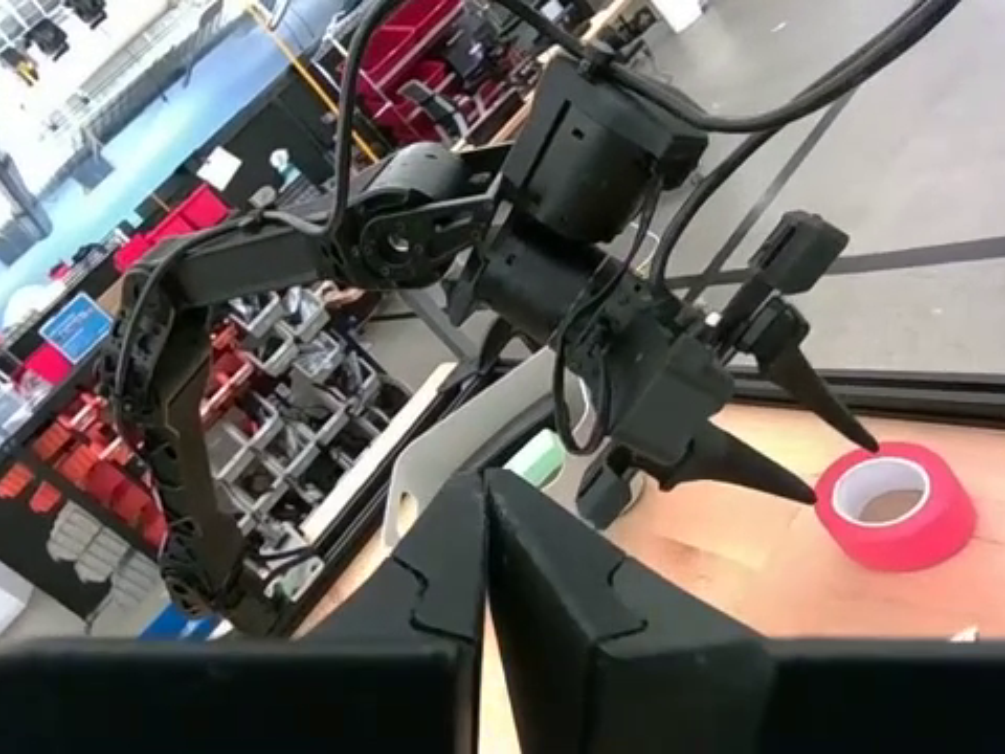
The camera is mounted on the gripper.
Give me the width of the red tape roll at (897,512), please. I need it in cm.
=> 5.9 cm
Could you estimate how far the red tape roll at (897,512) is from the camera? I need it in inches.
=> 12.7 in
